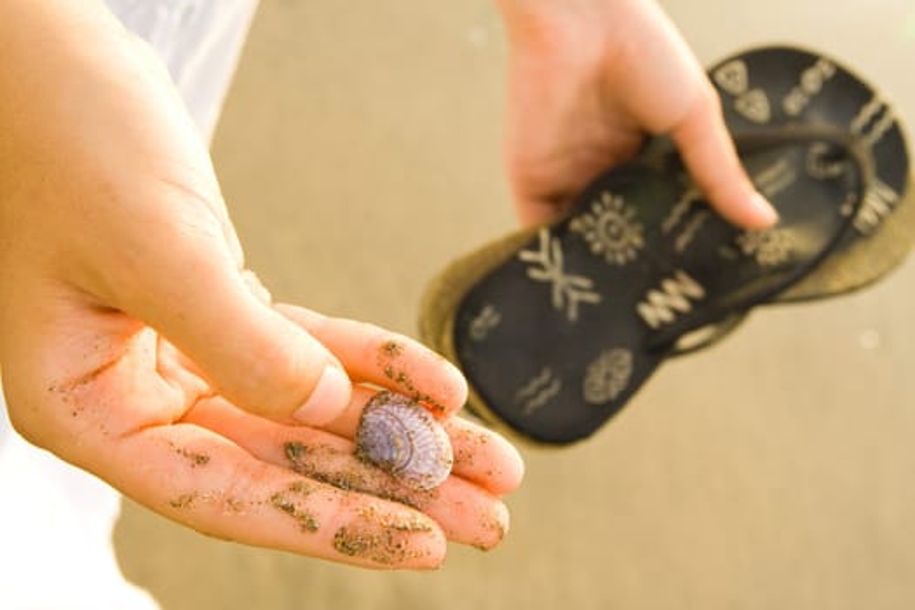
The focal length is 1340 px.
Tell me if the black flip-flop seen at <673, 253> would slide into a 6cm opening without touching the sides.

No.

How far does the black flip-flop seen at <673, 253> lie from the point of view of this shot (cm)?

64.4cm.

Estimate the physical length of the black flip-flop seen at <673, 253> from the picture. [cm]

23.5cm.

